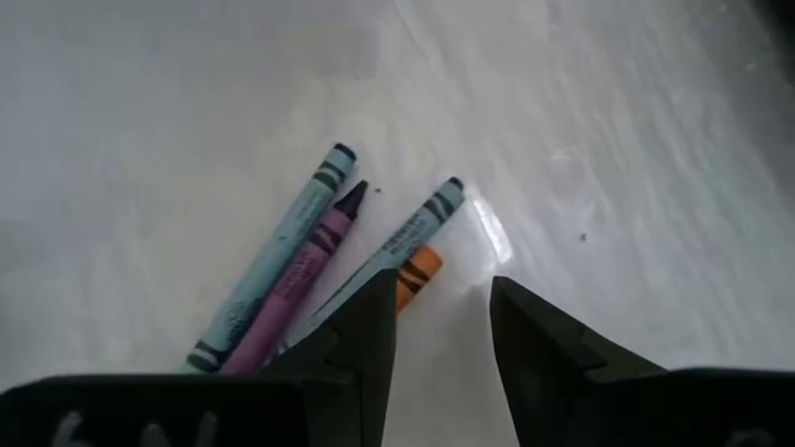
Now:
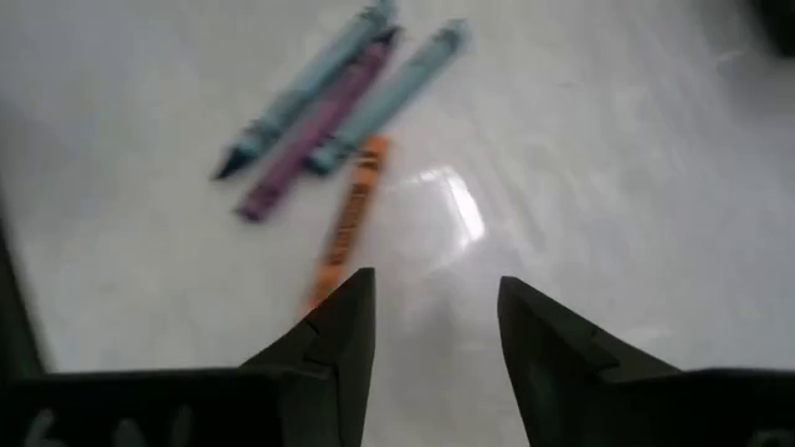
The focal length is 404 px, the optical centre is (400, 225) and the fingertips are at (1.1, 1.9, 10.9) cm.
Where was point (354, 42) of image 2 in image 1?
[308, 216]
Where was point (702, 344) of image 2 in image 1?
out of view
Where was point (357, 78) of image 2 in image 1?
[311, 262]
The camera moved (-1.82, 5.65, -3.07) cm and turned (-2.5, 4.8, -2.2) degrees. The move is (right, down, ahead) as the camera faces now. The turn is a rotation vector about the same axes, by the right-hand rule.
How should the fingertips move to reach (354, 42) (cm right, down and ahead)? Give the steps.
Match in image 1: (308, 216)
Lens distortion: small
Corrected for the turn = (308, 216) rotated by (2.5, -4.8, 2.2) degrees = (272, 194)
Shift in y = 194 - 42 = 152 px
Pixels from centre = 194 - 225 = -31 px
Depth = (focal length · move down - pixels from centre · move ahead) / shift = (404 · 5.65 - (-31) · (-3.07)) / 152 = (2282.6 - 95.17) / 152 = 2187.43 / 152 = 14.4 cm
Right of the camera = (x - centre x) · depth / focal length = (354 - 400) · 14.4 / 404 = -1.6 cm
Down from the camera = (y - centre y) · depth / focal length = (42 - 225) · 14.4 / 404 = -6.5 cm
From the fingertips = (right, down, depth) - fingertips = (-1.6, -6.5, 14.4) - (1.1, 1.9, 10.9) = (-2.7, -8.4, 3.5) cm
If I closed now, would that point be between the fingertips? no
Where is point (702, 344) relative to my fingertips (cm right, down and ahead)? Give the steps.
Match in image 1: out of view, so can't triangulate
Estimated depth ≈ 14.9 cm
Right of the camera ≈ 11.3 cm
Down from the camera ≈ 4.5 cm
From the fingertips = (right, down, depth) - fingertips = (11.3, 4.5, 14.9) - (1.1, 1.9, 10.9) = (10.2, 2.6, 4.0) cm
If I closed now, would that point be between the fingertips? no
